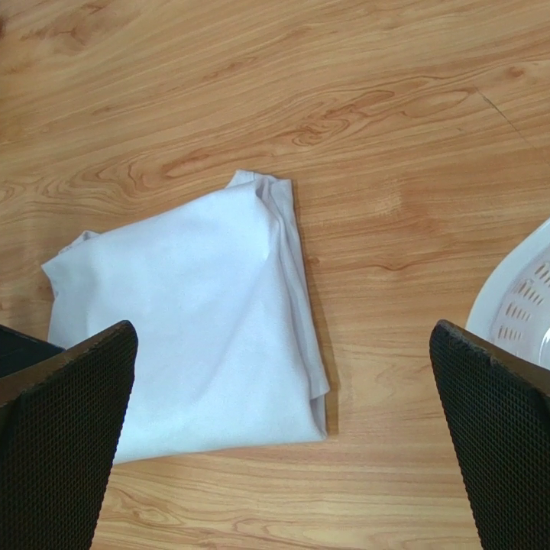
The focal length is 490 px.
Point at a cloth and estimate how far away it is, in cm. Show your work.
Location: (193, 273)
Opposite edges: (160, 214), (205, 450)
Size in the image = sqrt((205 - 160)^2 + (450 - 214)^2) = 240 px
True size ≈ 19.0 cm
Distance from the camera = focal length * true size / size in the image = 490 * 19.0 / 240 = 38.8 cm
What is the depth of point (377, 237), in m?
0.342
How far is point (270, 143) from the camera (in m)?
0.394
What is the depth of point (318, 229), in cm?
36.2
